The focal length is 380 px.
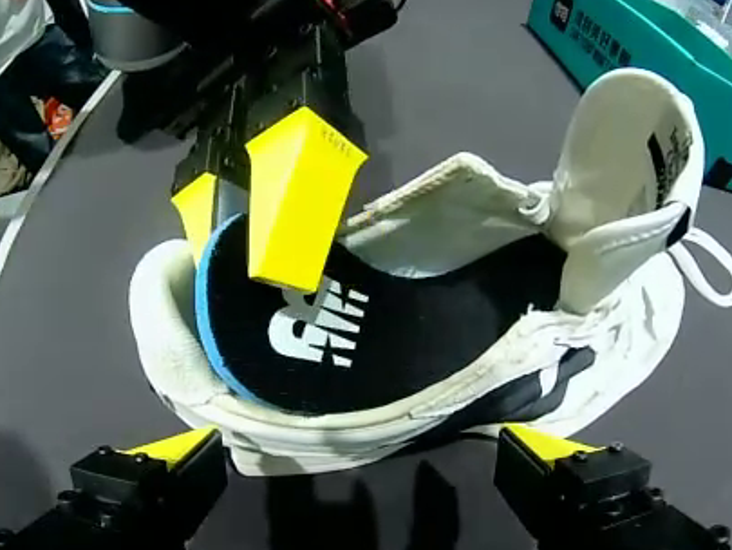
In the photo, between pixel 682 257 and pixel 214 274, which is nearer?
pixel 214 274

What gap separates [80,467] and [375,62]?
437 millimetres

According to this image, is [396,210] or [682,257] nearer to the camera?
[396,210]

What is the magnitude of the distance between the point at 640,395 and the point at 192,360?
0.833ft

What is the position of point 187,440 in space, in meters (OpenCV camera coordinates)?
(-0.050, 0.046, 0.092)

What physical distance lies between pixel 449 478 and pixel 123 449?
0.598 feet

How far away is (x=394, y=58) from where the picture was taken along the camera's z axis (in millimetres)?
393

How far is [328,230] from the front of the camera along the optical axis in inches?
3.77

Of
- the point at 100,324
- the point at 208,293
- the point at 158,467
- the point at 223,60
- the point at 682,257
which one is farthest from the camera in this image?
the point at 682,257

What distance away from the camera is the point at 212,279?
9.1cm

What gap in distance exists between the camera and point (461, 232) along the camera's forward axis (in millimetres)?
151

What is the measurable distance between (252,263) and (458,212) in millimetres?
84

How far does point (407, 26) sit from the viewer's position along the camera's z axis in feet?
1.491

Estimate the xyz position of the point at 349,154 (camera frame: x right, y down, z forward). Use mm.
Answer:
(-4, -32, 97)

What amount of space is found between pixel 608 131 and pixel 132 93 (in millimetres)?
493

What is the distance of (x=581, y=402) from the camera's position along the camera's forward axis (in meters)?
0.159

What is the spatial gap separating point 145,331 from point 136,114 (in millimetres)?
373

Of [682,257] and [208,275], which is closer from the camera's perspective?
[208,275]

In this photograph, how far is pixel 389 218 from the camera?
5.51 inches

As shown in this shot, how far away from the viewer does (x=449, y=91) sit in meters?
0.357

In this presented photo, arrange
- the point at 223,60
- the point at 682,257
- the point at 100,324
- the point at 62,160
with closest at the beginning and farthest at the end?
the point at 223,60
the point at 100,324
the point at 682,257
the point at 62,160

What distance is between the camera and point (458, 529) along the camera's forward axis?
158 mm

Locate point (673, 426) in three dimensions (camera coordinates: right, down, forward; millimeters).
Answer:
(208, 98, 181)
